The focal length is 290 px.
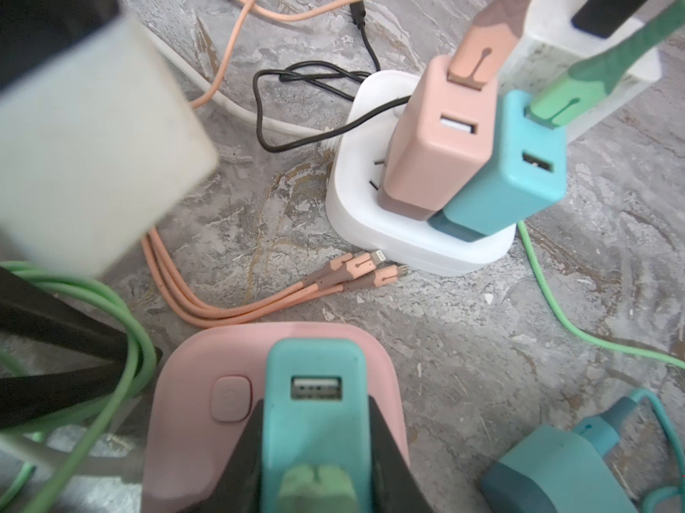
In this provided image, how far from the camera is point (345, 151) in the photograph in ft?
0.484

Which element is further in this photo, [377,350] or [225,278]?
[225,278]

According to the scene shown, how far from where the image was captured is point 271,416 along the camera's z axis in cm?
6.7

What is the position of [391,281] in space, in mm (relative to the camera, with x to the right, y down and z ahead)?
(26, 13, 164)

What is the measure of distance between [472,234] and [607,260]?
5.07 inches

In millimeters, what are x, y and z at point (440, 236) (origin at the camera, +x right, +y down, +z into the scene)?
(46, -9, 145)

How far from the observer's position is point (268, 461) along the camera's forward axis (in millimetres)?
65

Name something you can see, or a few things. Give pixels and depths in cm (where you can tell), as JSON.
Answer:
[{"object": "green cable", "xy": [315, 483]}, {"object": "pink socket", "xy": [181, 453], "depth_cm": 9.7}, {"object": "teal plug", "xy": [315, 355], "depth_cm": 7.2}]

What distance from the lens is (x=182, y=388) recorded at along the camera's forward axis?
10.2 cm

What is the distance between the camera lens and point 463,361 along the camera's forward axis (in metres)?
0.165

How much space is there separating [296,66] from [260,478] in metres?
0.210

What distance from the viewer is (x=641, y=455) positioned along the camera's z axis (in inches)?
6.94

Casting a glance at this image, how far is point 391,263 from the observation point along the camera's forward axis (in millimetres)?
169

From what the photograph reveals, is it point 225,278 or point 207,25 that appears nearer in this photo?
point 225,278

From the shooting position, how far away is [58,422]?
10.1 centimetres

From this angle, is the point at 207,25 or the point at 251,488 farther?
the point at 207,25

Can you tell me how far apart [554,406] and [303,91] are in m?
0.226

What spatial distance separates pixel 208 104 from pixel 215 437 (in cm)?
17.1
